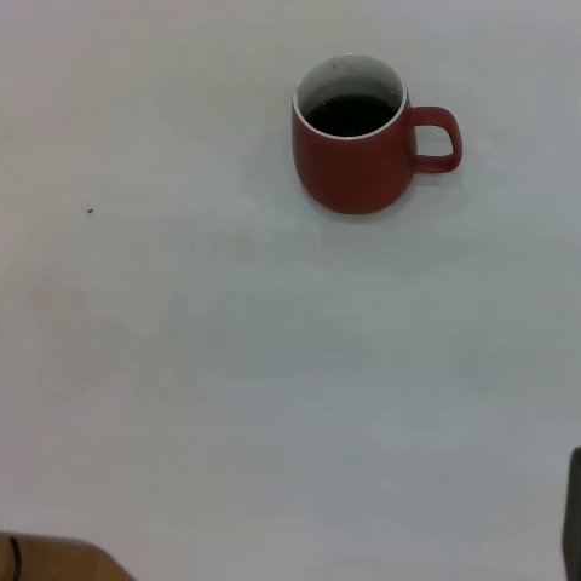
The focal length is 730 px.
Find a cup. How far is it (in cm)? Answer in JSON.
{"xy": [355, 174], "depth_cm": 53.2}
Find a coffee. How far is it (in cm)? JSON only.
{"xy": [347, 115], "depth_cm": 56.1}
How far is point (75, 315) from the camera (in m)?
0.54
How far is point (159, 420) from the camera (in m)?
0.50
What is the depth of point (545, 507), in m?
0.47
